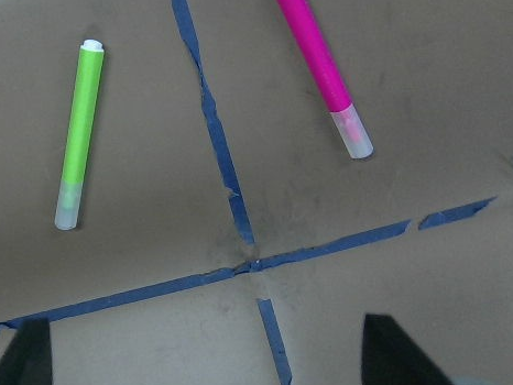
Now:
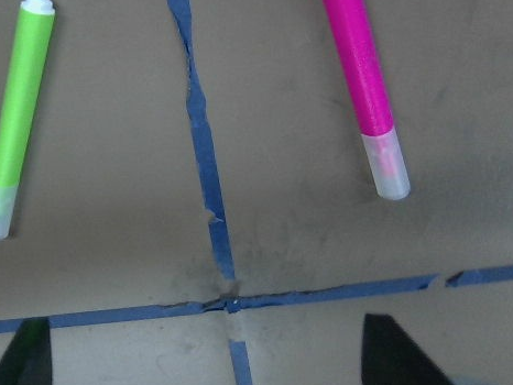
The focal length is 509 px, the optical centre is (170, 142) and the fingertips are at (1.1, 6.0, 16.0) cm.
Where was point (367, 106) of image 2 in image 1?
[330, 90]
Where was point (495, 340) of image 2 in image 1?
[469, 272]
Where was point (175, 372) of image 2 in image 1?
[216, 334]
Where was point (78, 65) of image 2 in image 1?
[122, 86]
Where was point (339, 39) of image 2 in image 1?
[302, 46]
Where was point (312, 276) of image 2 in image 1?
[314, 233]
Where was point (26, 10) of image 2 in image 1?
[85, 49]
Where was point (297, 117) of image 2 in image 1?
[282, 106]
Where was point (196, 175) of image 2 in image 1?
[215, 160]
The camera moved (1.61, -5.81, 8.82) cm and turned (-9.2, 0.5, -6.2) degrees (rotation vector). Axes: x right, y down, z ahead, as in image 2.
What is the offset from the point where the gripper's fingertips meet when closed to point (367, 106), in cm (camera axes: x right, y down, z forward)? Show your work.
Match in image 1: (330, 90)
Lens distortion: small
With the camera's turn undone = (330, 90) rotated by (9.2, -0.5, 6.2) degrees = (339, 24)
Parallax in y = 24 - 106 = -82 px
Pixels from centre = 24 - 142 = -118 px
Depth = (focal length * move down - pixels from centre * move ahead) / parallax = (509 * (-5.81) - (-118) * 8.82) / (-82) = (-2957.29 - (-1040.76)) / (-82) = -1916.53 / (-82) = 23.4 cm
Right of the camera = (x - centre x) * depth / focal length = (367 - 170) * 23.4 / 509 = 9.1 cm
Down from the camera = (y - centre y) * depth / focal length = (106 - 142) * 23.4 / 509 = -1.7 cm
From the fingertips = (right, down, depth) - fingertips = (9.1, -1.7, 23.4) - (1.1, 6.0, 16.0) = (8.0, -7.7, 7.4) cm
Between the fingers? no
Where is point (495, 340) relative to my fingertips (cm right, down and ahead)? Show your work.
Match in image 1: (469, 272)
Lens distortion: small
With the camera's turn undone = (469, 272) rotated by (9.2, -0.5, 6.2) degrees = (443, 217)
Parallax in y = 217 - 340 = -123 px
Pixels from centre = 217 - 142 = 75 px
Depth = (focal length * move down - pixels from centre * move ahead) / parallax = (509 * (-5.81) - 75 * 8.82) / (-123) = (-2957.29 - 661.5) / (-123) = -3618.79 / (-123) = 29.4 cm
Right of the camera = (x - centre x) * depth / focal length = (495 - 170) * 29.4 / 509 = 18.8 cm
Down from the camera = (y - centre y) * depth / focal length = (340 - 142) * 29.4 / 509 = 11.4 cm
From the fingertips = (right, down, depth) - fingertips = (18.8, 11.4, 29.4) - (1.1, 6.0, 16.0) = (17.7, 5.4, 13.4) cm
Between the fingers? no
